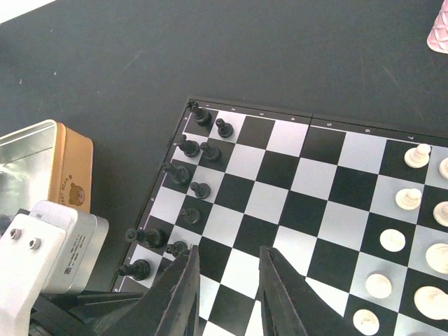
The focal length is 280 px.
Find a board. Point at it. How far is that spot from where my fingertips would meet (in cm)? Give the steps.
Where the fingertips would meet: at (229, 264), depth ≈ 9.6 cm
Board: at (305, 185), depth ≈ 23.4 cm
Forward = object depth − fingertip depth = 23.4 − 9.6 = 13.8 cm
Right of the fingertips ≈ 6.9 cm
Down from the fingertips ≈ -1.9 cm
Distance = √(forward² + right² + down²) = √(13.8² + 6.9² + (-1.9)²) = 15.5 cm
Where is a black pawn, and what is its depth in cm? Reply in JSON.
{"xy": [201, 189], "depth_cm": 25.7}
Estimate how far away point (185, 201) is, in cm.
27.0
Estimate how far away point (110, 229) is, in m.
0.311
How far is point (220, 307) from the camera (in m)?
0.226
